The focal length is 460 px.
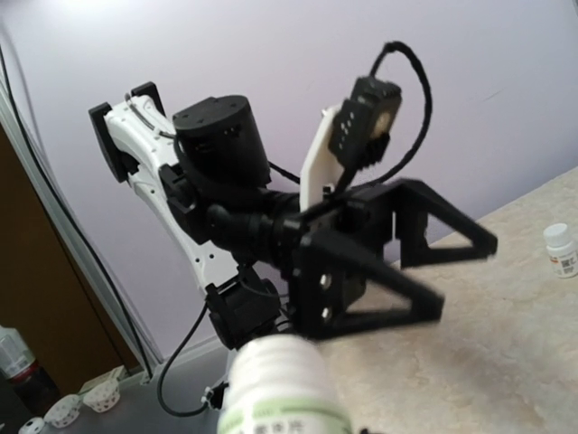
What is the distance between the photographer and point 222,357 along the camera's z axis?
74.0cm

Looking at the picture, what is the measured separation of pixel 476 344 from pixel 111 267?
2.014 feet

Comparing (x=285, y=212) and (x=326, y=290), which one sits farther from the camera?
(x=285, y=212)

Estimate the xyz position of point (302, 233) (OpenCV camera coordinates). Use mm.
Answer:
(10, 10, 269)

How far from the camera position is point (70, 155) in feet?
2.470

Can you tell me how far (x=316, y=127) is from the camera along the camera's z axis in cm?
76.4

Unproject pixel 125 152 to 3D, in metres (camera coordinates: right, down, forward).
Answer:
(-0.201, -0.082, 0.565)

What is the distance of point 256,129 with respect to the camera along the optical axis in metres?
0.323

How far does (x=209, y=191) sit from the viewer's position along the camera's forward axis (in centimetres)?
32.7

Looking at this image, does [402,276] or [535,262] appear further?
[535,262]

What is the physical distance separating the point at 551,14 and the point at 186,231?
30.62 inches

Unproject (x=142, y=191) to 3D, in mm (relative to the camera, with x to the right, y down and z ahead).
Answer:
(-187, -34, 590)

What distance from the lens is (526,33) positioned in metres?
0.746

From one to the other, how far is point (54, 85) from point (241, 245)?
1.916 feet

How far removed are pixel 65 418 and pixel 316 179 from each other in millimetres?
704

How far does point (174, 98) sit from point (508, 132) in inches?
23.28

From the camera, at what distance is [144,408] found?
2.238 ft

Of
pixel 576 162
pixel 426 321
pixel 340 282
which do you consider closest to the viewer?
pixel 426 321

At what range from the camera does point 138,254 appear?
79.2cm

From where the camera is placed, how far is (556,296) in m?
0.468

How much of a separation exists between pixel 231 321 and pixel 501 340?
30.7cm

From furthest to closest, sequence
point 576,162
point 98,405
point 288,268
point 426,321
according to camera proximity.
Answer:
point 576,162 → point 98,405 → point 288,268 → point 426,321

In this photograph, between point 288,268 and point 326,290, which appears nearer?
point 326,290
